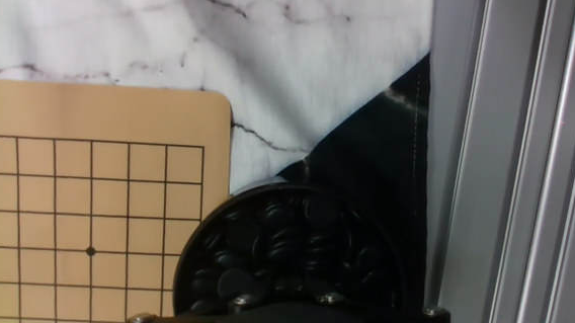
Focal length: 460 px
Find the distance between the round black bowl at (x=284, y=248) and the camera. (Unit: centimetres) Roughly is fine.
Estimated at 26 cm.
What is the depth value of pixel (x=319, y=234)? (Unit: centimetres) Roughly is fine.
About 26 cm.
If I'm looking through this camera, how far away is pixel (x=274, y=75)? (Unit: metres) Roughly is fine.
It's about 0.28 m away.
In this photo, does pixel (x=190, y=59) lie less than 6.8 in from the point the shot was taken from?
nope
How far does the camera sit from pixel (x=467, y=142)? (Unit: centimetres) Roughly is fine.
29 cm or so.
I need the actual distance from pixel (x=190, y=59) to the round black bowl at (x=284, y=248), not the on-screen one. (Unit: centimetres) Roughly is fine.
The distance is about 13 cm.
